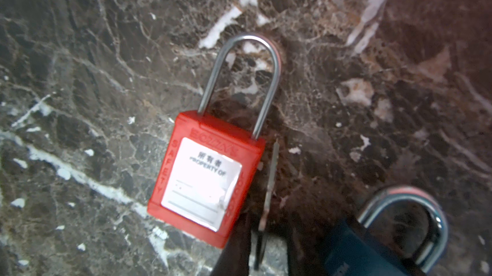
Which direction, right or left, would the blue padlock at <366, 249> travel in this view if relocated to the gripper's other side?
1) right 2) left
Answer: 2)
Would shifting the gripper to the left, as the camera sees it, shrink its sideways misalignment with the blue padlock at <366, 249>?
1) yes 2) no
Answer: 2)
